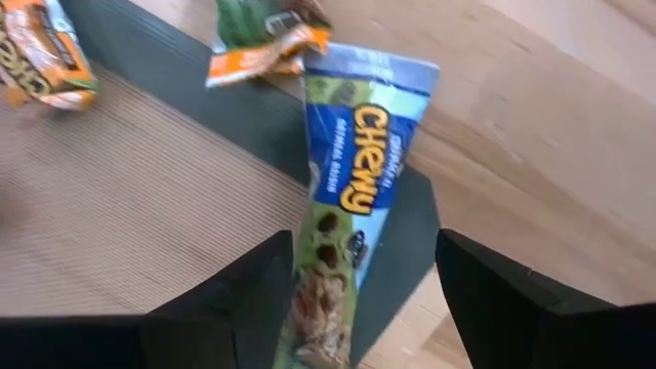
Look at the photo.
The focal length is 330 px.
The distance of the green-tan bar at [269, 39] from point [350, 214] is about 5.8 centimetres.
Point [587, 140] lies at roughly 10.9 centimetres from the camera.
Relative to the camera, the green-tan bar at [269, 39] sits at a depth of 9.9 centimetres.
Depth-wise, point [298, 81] exceeds point [261, 352] by 4.4 centimetres.
Comparing point [175, 154] with point [350, 214], the object at greater depth is point [175, 154].
Straight-line distance, point [261, 352] to point [298, 81]: 8.6 centimetres.
Relative to the camera, point [177, 39] sits at a depth of 12.0 centimetres.
